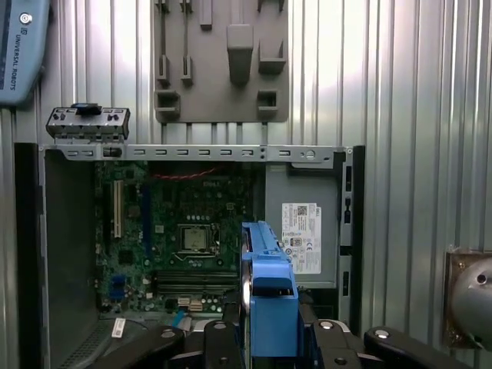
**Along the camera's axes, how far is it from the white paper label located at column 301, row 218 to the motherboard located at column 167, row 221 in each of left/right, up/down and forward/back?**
left by 17.8 centimetres, down by 1.7 centimetres and forward by 13.7 centimetres

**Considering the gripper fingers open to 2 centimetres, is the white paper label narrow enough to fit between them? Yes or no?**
no

